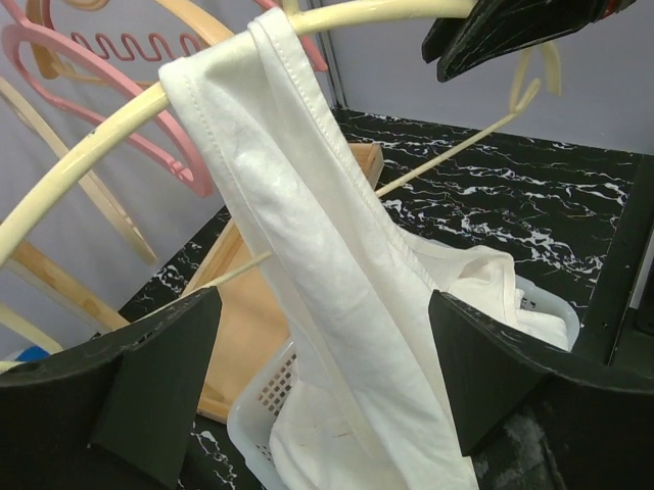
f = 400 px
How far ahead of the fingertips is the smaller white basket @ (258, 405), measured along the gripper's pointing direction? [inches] 3.2 inches
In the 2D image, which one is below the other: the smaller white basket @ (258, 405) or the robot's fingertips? The smaller white basket @ (258, 405)
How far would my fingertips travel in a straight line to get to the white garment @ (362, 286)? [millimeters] 32 millimeters
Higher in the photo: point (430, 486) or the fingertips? The fingertips
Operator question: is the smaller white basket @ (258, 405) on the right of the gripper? No
